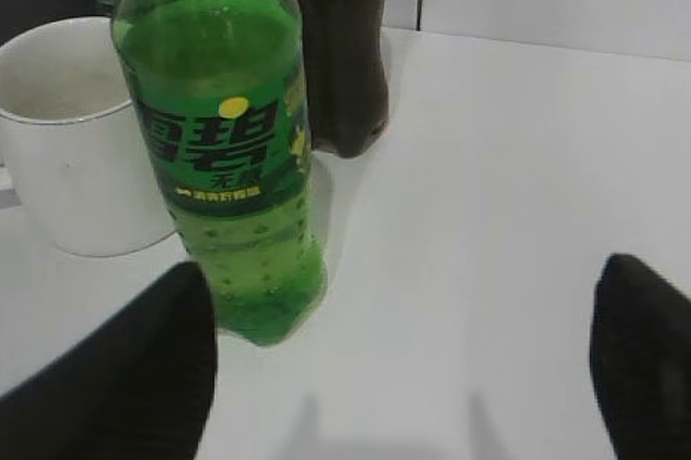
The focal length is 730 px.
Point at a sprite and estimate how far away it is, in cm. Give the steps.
Location: (227, 133)
Opposite edges: (132, 96), (304, 79)
Span in pixels = sqrt((304 - 132)**2 + (96 - 79)**2) = 173 px
Real span ~ 5.5 cm
Depth = focal length * real span / span in pixels = 730 * 5.5 / 173 = 23.2 cm
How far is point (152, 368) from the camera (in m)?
0.091
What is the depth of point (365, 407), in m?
0.308
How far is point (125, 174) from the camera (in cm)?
32.7
